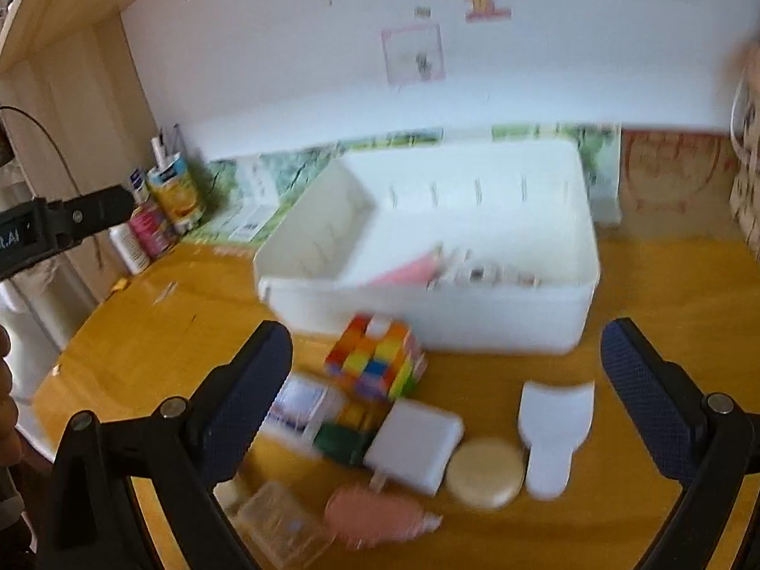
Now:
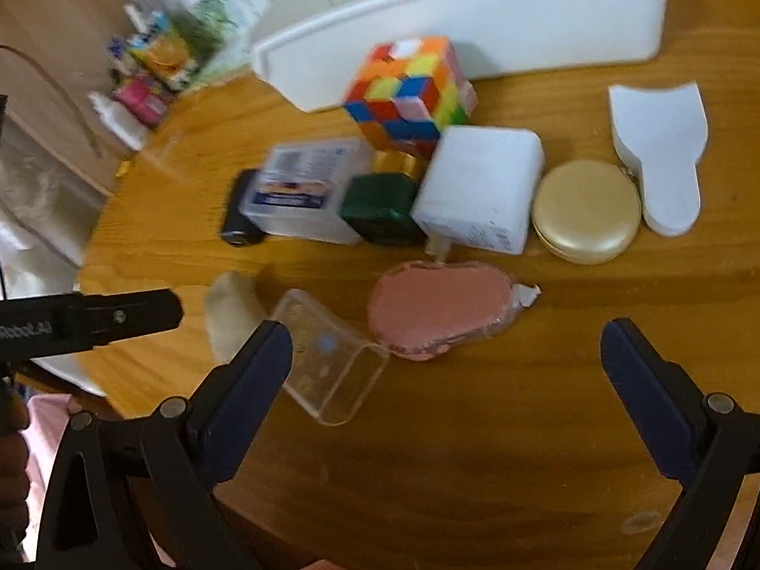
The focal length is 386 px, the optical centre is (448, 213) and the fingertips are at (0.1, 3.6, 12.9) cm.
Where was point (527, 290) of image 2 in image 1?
[434, 519]
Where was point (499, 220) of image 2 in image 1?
[420, 478]
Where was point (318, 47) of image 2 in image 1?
[310, 297]
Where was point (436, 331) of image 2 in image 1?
[368, 534]
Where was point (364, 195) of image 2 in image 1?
[331, 435]
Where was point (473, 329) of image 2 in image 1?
[393, 537]
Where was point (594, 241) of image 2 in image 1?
[484, 499]
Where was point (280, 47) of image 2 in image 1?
[281, 287]
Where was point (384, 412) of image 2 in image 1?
out of view
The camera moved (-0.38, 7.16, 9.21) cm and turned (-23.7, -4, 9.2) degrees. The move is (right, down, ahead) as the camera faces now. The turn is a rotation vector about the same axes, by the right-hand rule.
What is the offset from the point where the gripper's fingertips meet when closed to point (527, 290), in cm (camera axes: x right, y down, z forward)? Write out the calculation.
Match in image 1: (434, 519)
Lens distortion: too large to triangulate
Estimated depth ~ 17.1 cm
Right of the camera = (x - centre x) * depth / focal length = (527 - 448) * 17.1 / 386 = 3.5 cm
Down from the camera = (y - centre y) * depth / focal length = (290 - 213) * 17.1 / 386 = 3.4 cm
Offset = (right, down, depth) - fingertips = (3.5, 3.4, 17.1) - (0.1, 3.6, 12.9) = (3.4, -0.2, 4.2) cm
Between the fingers? no
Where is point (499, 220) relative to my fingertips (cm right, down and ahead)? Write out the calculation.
Match in image 1: (420, 478)
Lens distortion: too large to triangulate
Estimated depth ~ 17.2 cm
Right of the camera = (x - centre x) * depth / focal length = (499 - 448) * 17.2 / 386 = 2.3 cm
Down from the camera = (y - centre y) * depth / focal length = (220 - 213) * 17.2 / 386 = 0.3 cm
Offset = (right, down, depth) - fingertips = (2.3, 0.3, 17.2) - (0.1, 3.6, 12.9) = (2.2, -3.3, 4.3) cm
Between the fingers? no
